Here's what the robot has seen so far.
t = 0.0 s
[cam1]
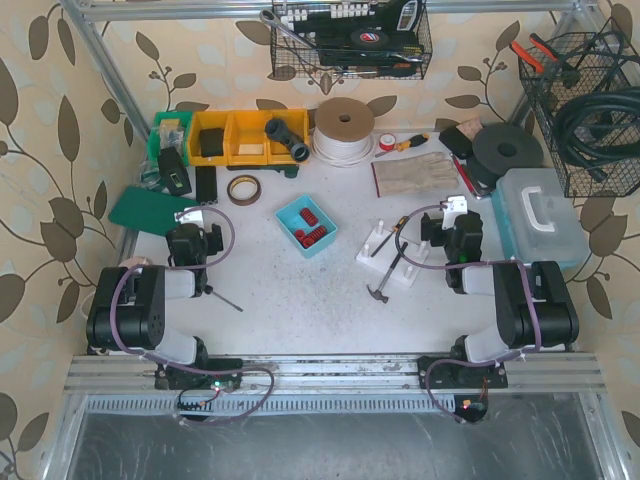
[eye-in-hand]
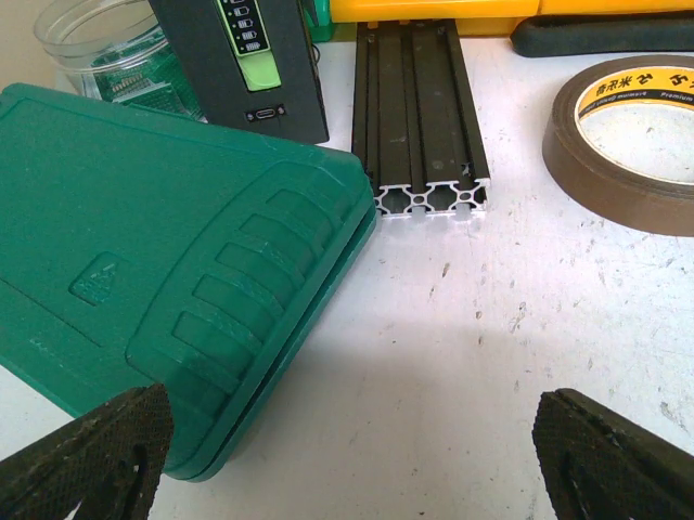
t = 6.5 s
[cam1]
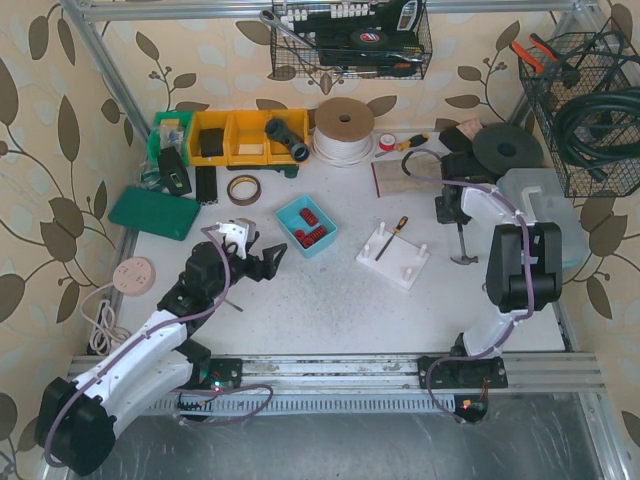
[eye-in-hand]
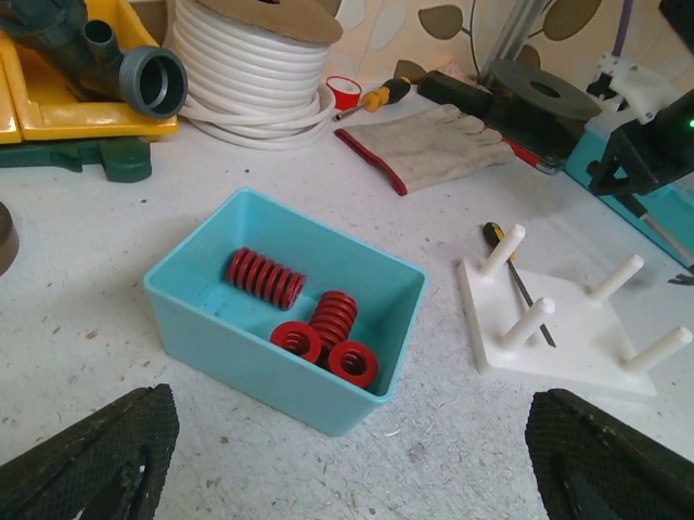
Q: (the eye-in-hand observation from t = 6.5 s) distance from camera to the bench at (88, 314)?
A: 273 mm.
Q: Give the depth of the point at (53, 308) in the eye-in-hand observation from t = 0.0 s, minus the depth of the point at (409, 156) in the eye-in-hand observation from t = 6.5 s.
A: -364 mm.
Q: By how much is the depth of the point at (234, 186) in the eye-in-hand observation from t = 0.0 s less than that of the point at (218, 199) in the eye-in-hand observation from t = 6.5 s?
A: 232 mm.
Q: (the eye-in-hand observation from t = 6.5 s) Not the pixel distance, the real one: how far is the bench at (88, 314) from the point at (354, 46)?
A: 545 mm.
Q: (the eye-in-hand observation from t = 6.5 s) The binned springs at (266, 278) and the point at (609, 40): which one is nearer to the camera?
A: The binned springs at (266, 278).
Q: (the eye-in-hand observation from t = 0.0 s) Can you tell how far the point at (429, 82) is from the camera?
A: 219 mm.
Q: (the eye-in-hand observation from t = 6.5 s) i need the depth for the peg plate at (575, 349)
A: 364 mm.
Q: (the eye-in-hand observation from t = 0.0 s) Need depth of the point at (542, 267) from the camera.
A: 170 mm.
